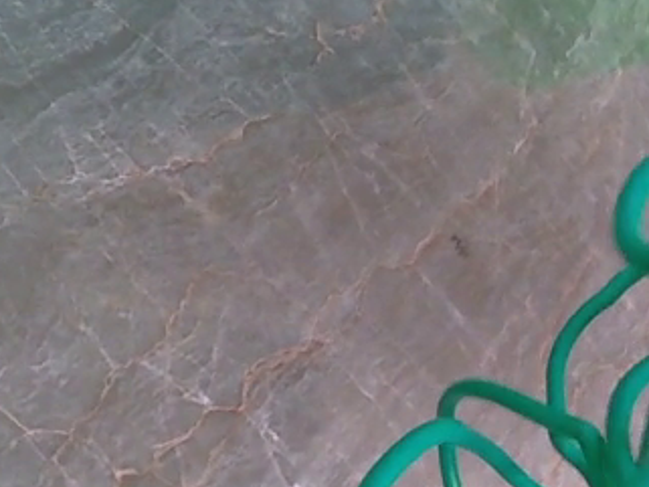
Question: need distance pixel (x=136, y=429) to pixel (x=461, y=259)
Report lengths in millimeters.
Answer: Just about 119 mm.

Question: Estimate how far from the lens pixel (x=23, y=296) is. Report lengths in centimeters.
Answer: Roughly 16.4 cm from the viewpoint.

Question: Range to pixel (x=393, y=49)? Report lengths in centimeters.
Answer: Around 26.1 cm.

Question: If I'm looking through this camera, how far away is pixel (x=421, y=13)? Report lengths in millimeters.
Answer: Maybe 277 mm.

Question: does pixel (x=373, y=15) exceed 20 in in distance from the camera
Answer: No

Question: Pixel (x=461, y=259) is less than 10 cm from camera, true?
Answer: No

